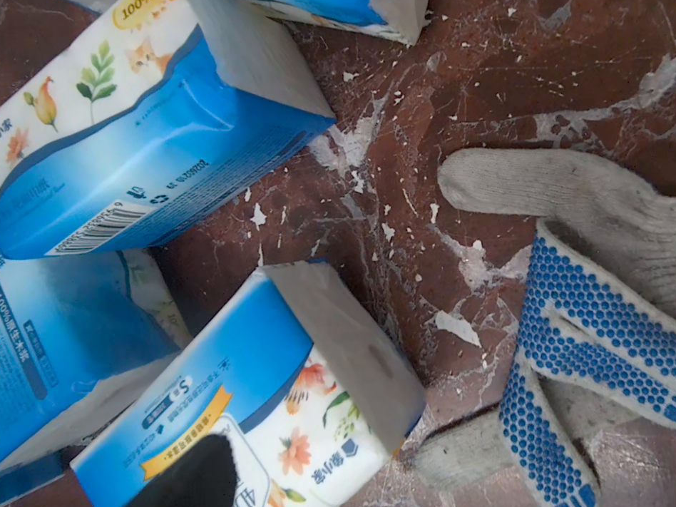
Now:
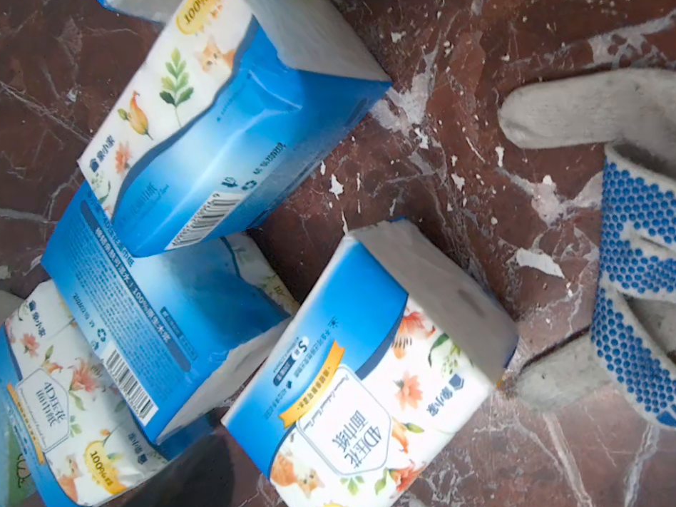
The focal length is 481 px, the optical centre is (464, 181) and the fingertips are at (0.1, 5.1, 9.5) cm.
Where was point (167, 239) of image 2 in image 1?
[50, 244]
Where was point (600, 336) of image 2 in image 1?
[509, 415]
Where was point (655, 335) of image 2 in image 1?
[563, 420]
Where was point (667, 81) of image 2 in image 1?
[602, 168]
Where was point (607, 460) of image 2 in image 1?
out of view
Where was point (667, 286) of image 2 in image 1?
[580, 370]
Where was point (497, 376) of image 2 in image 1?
[395, 446]
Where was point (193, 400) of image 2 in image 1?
[42, 434]
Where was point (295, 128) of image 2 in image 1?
[222, 148]
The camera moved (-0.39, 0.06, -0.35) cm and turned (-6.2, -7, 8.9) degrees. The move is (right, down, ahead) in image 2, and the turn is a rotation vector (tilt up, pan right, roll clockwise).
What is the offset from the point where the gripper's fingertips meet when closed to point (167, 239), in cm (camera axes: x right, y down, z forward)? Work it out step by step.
In image 1: (50, 244)
Lens distortion: small, but non-square pixels can throw off triangulation
Depth ≈ 24.4 cm
Right of the camera ≈ -15.1 cm
Down from the camera ≈ 2.7 cm
Offset = (right, down, depth) - fingertips = (-15.1, 2.7, 24.4) - (0.1, 5.1, 9.5) = (-15.2, -2.4, 14.9) cm
Would the fingertips close on that exact spot? no
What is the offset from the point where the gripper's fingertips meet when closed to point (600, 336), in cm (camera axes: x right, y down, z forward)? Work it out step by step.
In image 1: (509, 415)
Lens distortion: small
Corrected for the turn = (509, 415) rotated by (6.2, 7, -8.9) degrees = (597, 344)
Shift in y = 344 - 336 = 8 px, too small to triangulate
Depth ≈ 23.5 cm
Right of the camera ≈ 6.7 cm
Down from the camera ≈ 7.1 cm
Offset = (right, down, depth) - fingertips = (6.7, 7.1, 23.5) - (0.1, 5.1, 9.5) = (6.6, 2.0, 14.0) cm
Would the fingertips close on that exact spot? no
